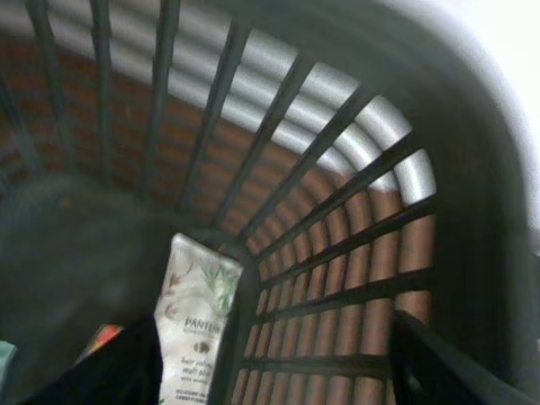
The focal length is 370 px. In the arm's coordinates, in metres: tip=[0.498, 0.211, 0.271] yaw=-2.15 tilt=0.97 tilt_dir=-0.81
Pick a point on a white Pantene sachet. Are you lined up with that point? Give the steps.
White Pantene sachet: pixel (198, 321)
Spot straight below the gripper: (185, 368)
Offset right in the image ≈ 0.007 m
Offset up in the image ≈ 0.035 m
Image right, in the arm's axes = (cos(yaw), sin(yaw)) = (cos(-2.15), sin(-2.15)) = (-0.547, -0.837)
Image up, in the arm's axes = (-sin(yaw), cos(yaw)) = (0.837, -0.547)
Move = offset right * image right + offset up * image up = 0.007 * (-0.547, -0.837) + 0.035 * (0.837, -0.547) = (0.025, -0.025) m
Goal = tip + move = (0.498, 0.211) + (0.025, -0.025) = (0.523, 0.186) m
Distance to move = sqrt(0.025^2 + (-0.025)^2) = 0.035 m
Lined up (within 0.02 m)? 0.035 >= 0.02, so no
